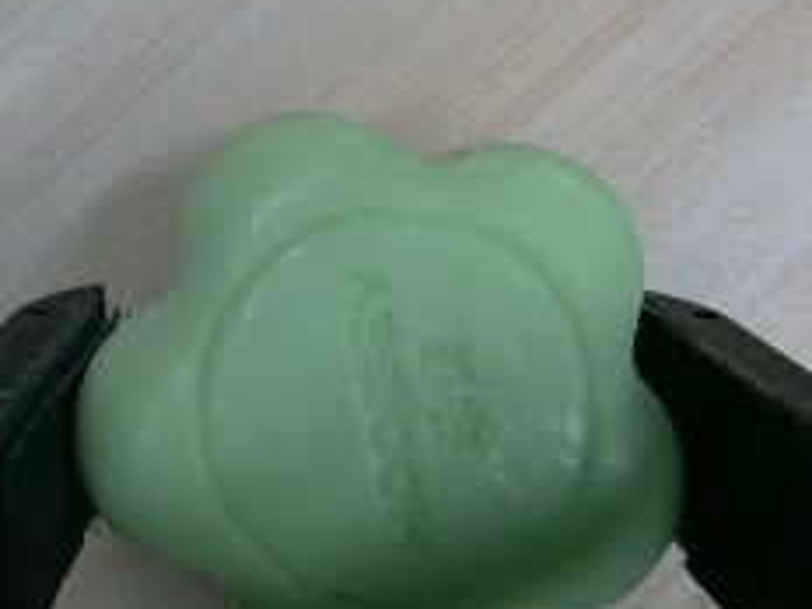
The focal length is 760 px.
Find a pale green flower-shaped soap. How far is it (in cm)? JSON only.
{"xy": [379, 439], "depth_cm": 7.0}
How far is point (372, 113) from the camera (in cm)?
11.1
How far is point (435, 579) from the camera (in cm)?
7.0
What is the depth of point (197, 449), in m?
0.07
